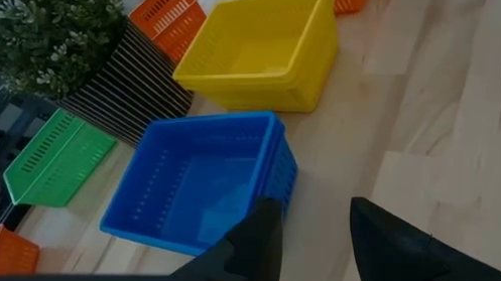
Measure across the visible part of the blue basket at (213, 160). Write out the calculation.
Real span: about 16.3 cm
Edge pixels: (116, 192), (296, 177)
Span in pixels = sqrt((296 - 116)^2 + (192 - 177)^2) = 181 px
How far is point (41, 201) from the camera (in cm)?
44.1
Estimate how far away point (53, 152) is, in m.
0.524
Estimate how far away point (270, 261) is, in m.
0.080
